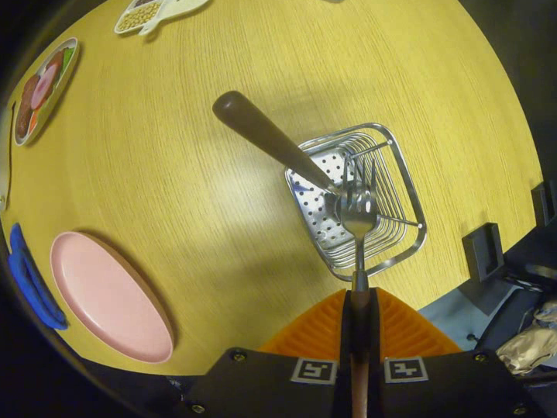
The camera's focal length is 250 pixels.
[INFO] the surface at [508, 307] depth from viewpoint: 26.2 inches
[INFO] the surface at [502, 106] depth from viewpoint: 10.3 inches
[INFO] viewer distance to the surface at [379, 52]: 9.9 inches
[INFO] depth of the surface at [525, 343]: 21.2 inches
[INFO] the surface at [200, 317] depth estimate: 10.2 inches
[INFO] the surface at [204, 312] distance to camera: 10.2 inches
